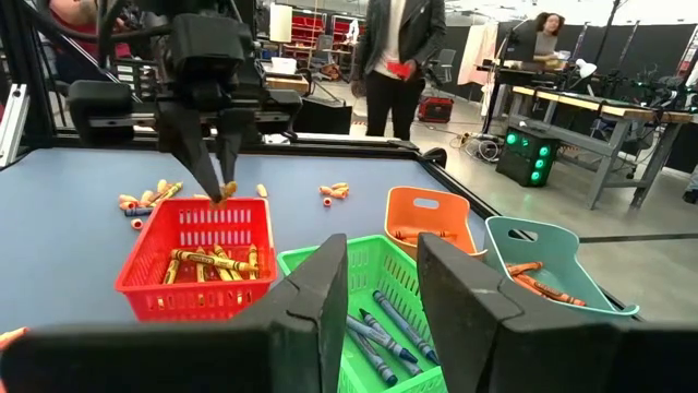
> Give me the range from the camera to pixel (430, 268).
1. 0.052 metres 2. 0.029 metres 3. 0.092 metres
3
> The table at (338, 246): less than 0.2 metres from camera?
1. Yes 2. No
1
